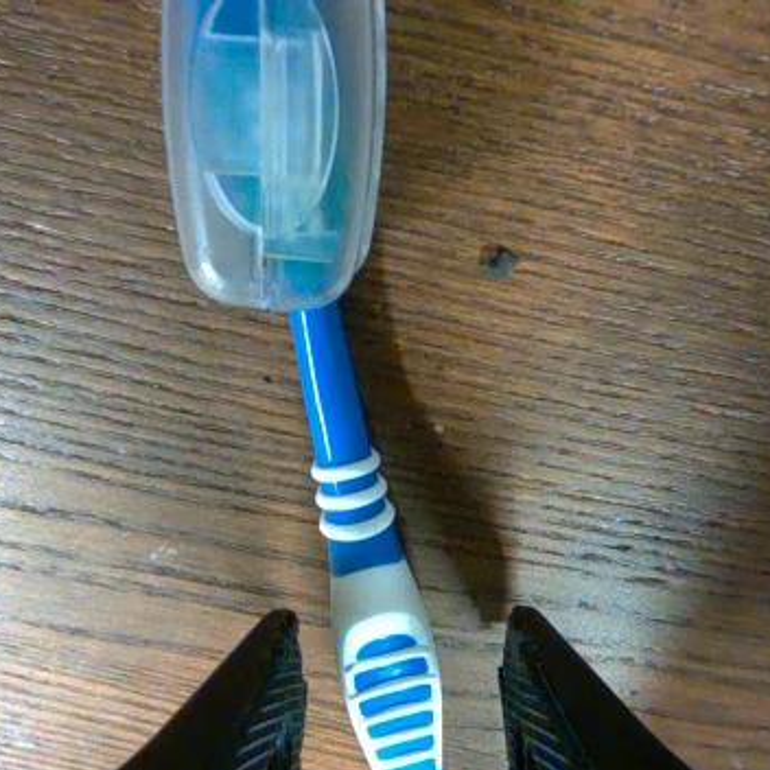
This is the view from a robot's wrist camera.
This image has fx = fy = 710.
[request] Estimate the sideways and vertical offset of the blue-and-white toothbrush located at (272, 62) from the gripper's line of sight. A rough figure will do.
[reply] 11 millimeters to the left / 71 millimeters up.
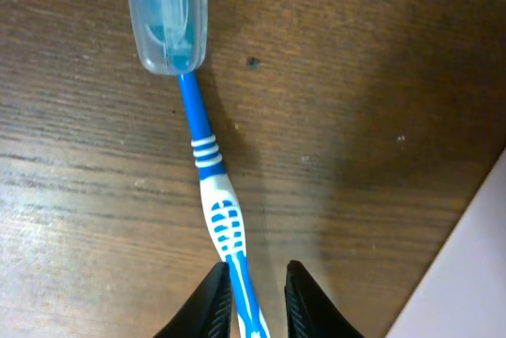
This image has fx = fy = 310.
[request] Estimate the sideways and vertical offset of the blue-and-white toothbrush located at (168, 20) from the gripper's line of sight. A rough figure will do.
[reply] 23 millimeters to the left / 72 millimeters up.
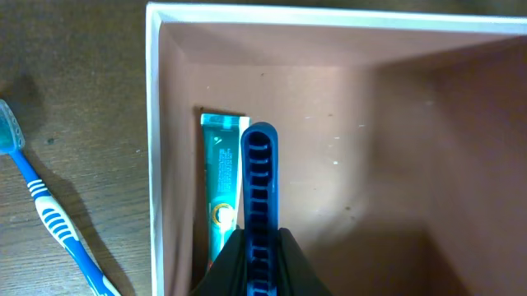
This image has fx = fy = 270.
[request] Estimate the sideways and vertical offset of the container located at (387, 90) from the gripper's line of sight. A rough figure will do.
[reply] 97 millimeters to the right / 21 millimeters up.
